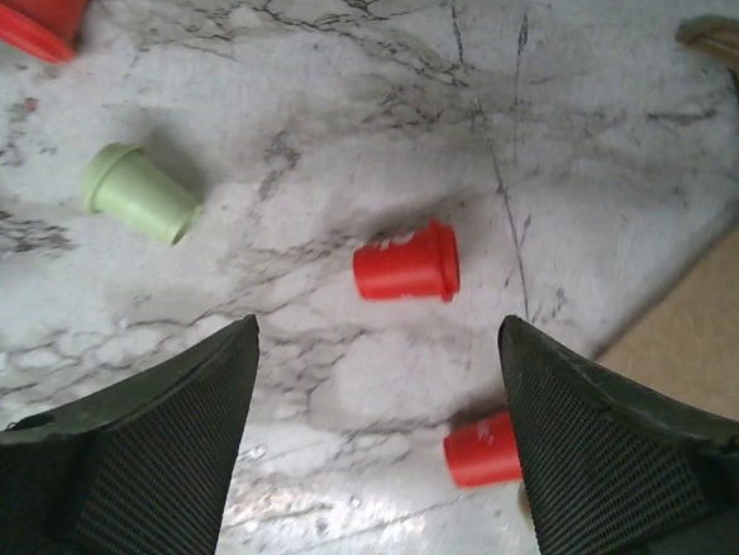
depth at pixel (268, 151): 24 centimeters
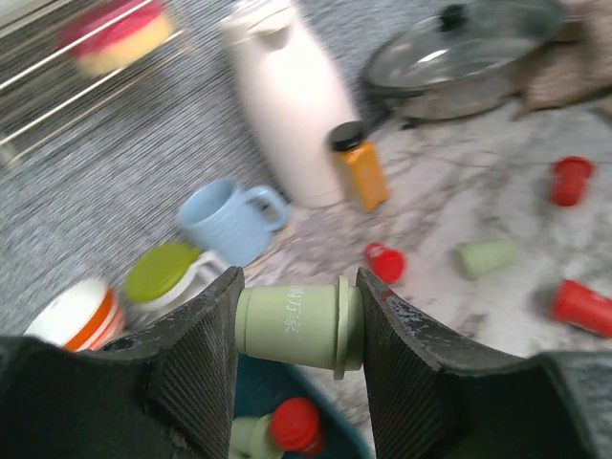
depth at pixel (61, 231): 46 centimeters
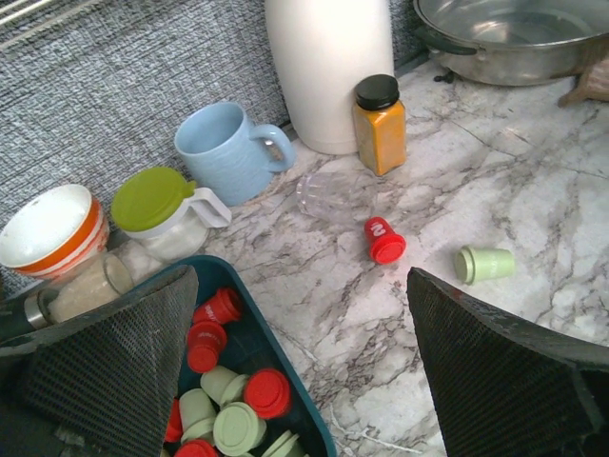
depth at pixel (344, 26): 35 centimeters
